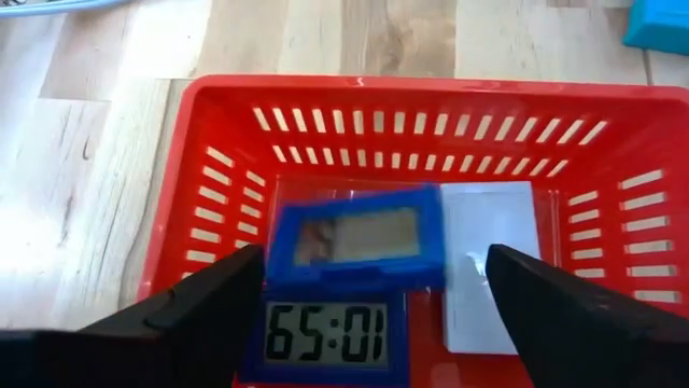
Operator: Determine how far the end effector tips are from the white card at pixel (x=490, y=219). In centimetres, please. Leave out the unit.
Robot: 4.8
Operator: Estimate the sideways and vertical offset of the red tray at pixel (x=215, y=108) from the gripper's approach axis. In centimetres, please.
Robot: 5.4 left / 4.4 up
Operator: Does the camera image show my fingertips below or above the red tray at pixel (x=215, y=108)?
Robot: below
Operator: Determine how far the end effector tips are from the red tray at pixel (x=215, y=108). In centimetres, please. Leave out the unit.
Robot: 7.2
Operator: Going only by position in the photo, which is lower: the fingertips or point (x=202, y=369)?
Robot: point (x=202, y=369)
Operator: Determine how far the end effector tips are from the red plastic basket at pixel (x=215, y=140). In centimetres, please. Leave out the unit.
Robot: 6.7
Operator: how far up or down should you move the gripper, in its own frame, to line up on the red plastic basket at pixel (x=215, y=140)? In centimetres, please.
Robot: 3.3 up
